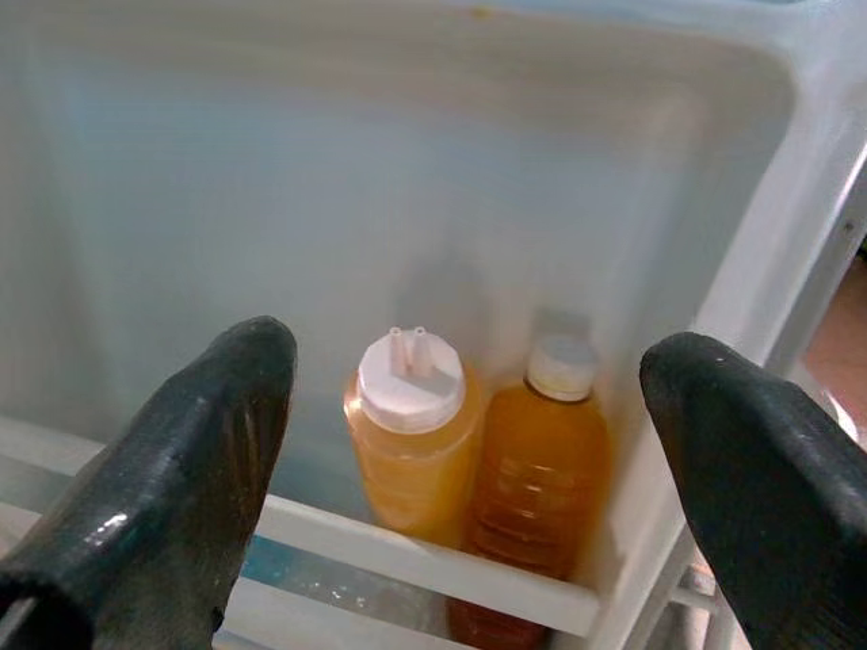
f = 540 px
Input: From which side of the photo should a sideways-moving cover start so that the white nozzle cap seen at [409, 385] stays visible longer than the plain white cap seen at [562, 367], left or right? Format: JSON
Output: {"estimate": "right"}
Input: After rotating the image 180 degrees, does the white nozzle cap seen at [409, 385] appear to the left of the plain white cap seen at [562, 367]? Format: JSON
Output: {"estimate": "no"}
